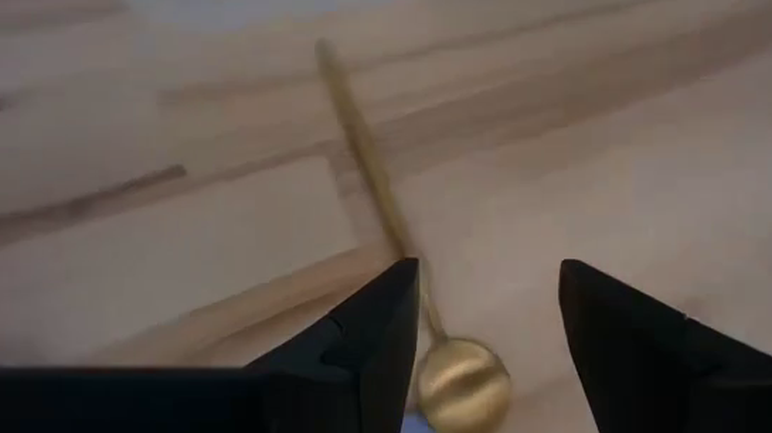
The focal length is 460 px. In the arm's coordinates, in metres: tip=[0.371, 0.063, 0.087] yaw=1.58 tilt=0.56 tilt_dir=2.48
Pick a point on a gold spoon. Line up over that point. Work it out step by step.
Gold spoon: at (465, 387)
Where the gripper would land: (398, 262)
Gap right in the image ≈ 0.026 m
Gap up in the image ≈ -0.053 m
Image right, in the arm's axes = (cos(yaw), sin(yaw)) = (cos(1.58), sin(1.58)) = (-0.009, 1.000)
Image up, in the arm's axes = (-sin(yaw), cos(yaw)) = (-1.000, -0.009)
Move = gap right × image right + gap up × image up = 0.026 × (-0.009, 1.000) + (-0.053) × (-1.000, -0.009) = (0.053, 0.026) m
New position = tip + move = (0.371, 0.063) + (0.053, 0.026) = (0.424, 0.089) m
Length of the move = √(0.053² + 0.026²) = 0.059 m
Already lined up (within 0.02 m)? 0.059 ≥ 0.02, so no
